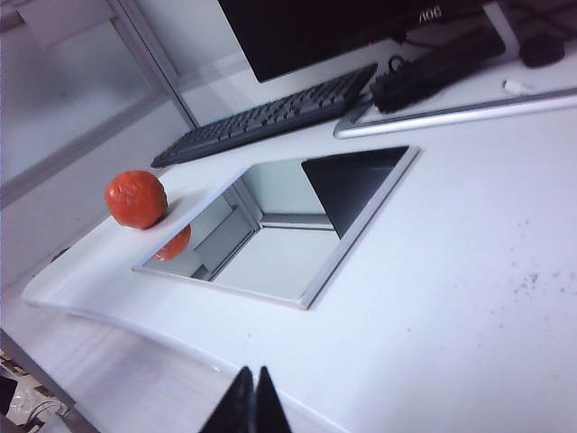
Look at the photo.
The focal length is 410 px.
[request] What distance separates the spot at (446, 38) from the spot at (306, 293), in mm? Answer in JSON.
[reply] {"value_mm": 400}
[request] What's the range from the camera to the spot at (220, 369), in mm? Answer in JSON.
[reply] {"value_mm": 265}
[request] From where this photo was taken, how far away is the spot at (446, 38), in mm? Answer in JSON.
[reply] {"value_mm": 509}
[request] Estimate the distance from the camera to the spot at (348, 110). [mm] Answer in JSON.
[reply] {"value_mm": 557}
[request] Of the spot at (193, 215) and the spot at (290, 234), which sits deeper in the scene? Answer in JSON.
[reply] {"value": "spot at (193, 215)"}
